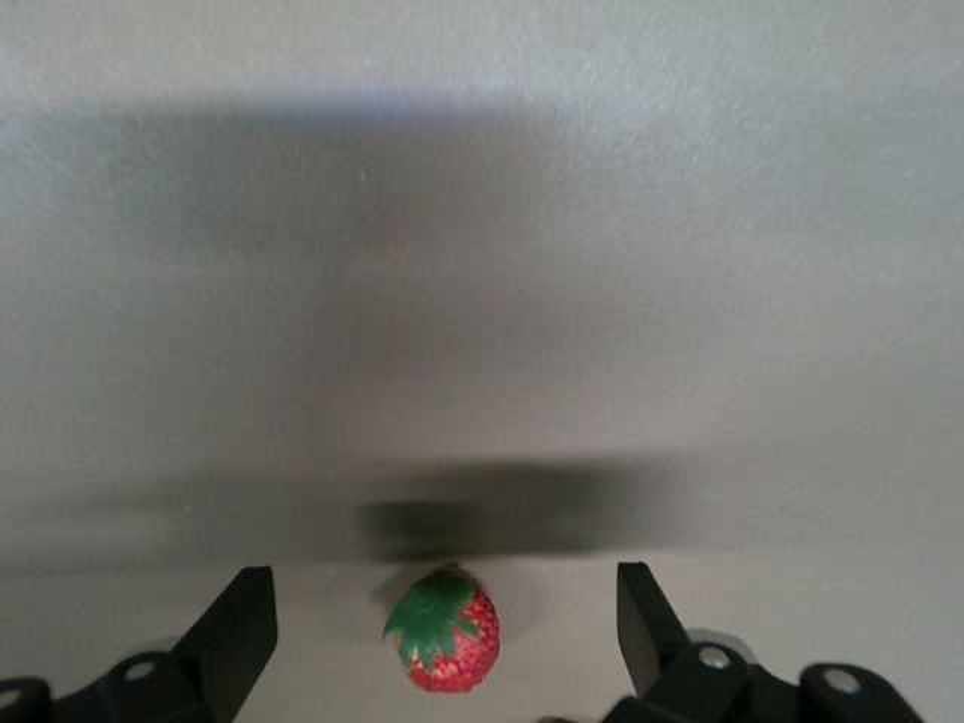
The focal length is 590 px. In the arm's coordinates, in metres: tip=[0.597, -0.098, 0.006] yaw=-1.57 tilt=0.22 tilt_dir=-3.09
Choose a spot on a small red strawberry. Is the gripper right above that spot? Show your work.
Small red strawberry: at (443, 625)
Spot straight below the gripper: (449, 544)
Offset right in the image: about -0.001 m
Offset up in the image: about -0.011 m
Image right, in the arm's axes = (cos(yaw), sin(yaw)) = (cos(-1.57), sin(-1.57)) = (0.001, -1.000)
Image up, in the arm's axes = (-sin(yaw), cos(yaw)) = (1.000, 0.001)
Move = offset right * image right + offset up * image up = -0.001 * (0.001, -1.000) + (-0.011) * (1.000, 0.001) = (-0.011, 0.001) m
Target = tip + move = (0.597, -0.098) + (-0.011, 0.001) = (0.586, -0.097) m
Distance to move = sqrt((-0.011)^2 + 0.001^2) = 0.011 m
Lined up (within 0.02 m)? 0.011 < 0.02, so yes
